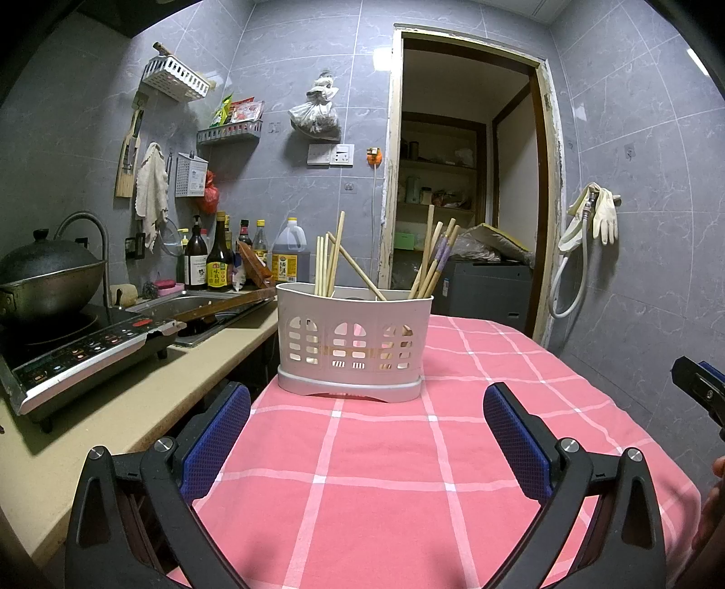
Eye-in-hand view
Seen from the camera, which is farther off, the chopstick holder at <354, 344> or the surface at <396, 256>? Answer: the surface at <396, 256>
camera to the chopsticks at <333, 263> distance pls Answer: roughly 36.7 cm
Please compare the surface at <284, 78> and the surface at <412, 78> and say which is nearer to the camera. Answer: the surface at <284, 78>
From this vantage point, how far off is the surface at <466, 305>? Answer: roughly 136.3 cm
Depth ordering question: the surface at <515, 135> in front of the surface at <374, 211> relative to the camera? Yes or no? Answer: no
